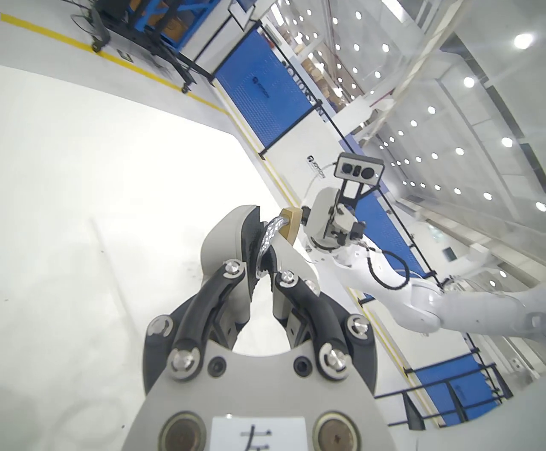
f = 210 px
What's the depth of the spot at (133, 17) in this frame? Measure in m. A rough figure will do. The camera is 1.6 m from the spot at (133, 17).
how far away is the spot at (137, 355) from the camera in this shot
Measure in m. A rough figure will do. Depth: 0.2 m.
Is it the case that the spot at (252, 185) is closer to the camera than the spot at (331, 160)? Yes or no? yes
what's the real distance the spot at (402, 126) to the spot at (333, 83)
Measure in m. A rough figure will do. Estimated: 2.5 m.
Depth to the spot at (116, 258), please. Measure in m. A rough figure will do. Close to 0.2 m.
